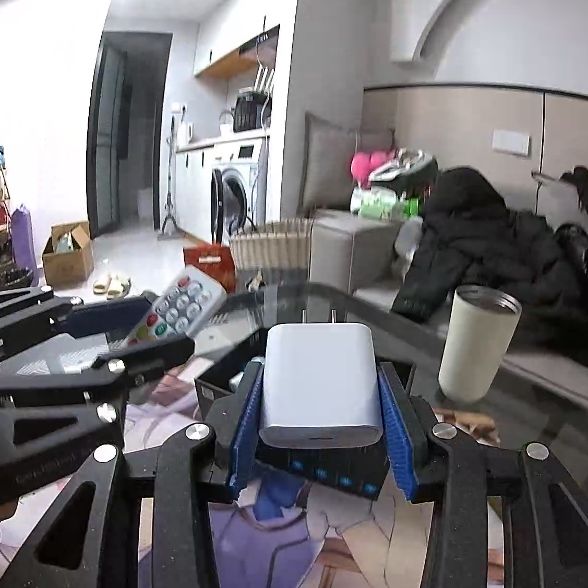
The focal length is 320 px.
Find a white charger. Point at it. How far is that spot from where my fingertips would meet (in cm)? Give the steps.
Where the fingertips would meet: at (322, 381), depth: about 12.9 cm
White charger: at (320, 393), depth: about 10.1 cm
Ahead = object depth - fingertip depth = 10.1 - 12.9 = -2.8 cm
Right of the fingertips: about -0.1 cm
Down from the fingertips: about -0.4 cm
Distance = sqrt(ahead^2 + right^2 + down^2) = sqrt((-2.8)^2 + (-0.1)^2 + (-0.4)^2) = 2.8 cm
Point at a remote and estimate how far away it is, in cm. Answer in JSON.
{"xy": [181, 311], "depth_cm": 16.1}
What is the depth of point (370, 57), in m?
1.505
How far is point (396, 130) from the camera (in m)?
1.499
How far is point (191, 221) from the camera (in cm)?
261.9
